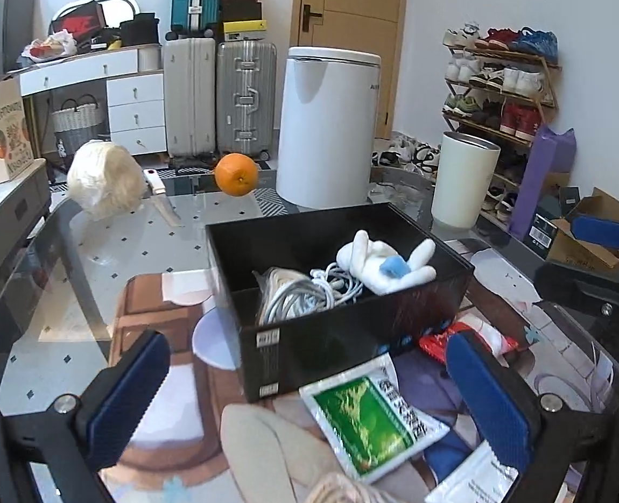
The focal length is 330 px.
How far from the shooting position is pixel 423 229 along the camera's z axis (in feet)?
0.901

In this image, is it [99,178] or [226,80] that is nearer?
[99,178]

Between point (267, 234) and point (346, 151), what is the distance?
21.7cm

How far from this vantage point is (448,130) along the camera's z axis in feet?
6.670

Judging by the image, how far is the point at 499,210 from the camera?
59.23 inches

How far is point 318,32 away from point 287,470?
2553mm

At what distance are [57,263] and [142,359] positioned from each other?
323mm

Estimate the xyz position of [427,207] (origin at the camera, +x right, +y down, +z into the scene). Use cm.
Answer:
(18.8, -6.8, 50.1)

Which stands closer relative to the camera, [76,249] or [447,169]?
[76,249]

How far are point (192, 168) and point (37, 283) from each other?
5.425 ft

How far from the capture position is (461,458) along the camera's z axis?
0.169 metres

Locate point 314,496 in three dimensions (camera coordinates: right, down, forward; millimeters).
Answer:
(3, 125, 134)

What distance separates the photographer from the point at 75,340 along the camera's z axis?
222 mm

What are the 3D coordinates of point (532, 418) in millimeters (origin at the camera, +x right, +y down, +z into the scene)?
(53, 41, 58)

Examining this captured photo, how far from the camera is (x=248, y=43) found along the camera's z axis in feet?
5.112

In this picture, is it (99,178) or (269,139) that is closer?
(99,178)

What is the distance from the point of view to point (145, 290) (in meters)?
0.285

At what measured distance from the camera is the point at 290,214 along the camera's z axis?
0.276 metres

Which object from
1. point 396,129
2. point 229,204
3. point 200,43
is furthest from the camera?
point 396,129

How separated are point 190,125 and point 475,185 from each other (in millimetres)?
1738

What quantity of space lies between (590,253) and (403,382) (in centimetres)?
121.6

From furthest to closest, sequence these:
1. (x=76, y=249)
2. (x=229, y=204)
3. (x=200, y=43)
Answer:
(x=200, y=43) → (x=229, y=204) → (x=76, y=249)

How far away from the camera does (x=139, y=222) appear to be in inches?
15.48
